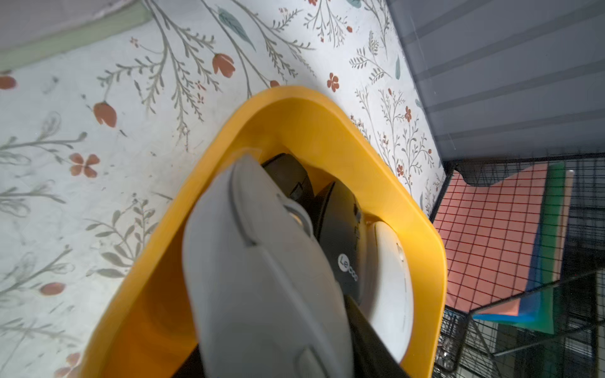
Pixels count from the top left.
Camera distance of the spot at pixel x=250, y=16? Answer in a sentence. The range from the camera to the spot at pixel x=250, y=16 is 15.7cm.
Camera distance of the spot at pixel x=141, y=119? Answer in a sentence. The range from the camera to the spot at pixel x=141, y=119 is 11.9cm.
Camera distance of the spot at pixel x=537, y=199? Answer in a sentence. The range from the camera to the spot at pixel x=537, y=199 is 26.8cm.
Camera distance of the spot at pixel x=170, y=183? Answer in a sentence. The range from the camera to the spot at pixel x=170, y=183 is 12.7cm.
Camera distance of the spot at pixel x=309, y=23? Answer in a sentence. The range from the camera to the spot at pixel x=309, y=23 is 19.1cm.
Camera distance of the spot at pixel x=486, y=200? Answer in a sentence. The range from the camera to the spot at pixel x=486, y=200 is 32.1cm.
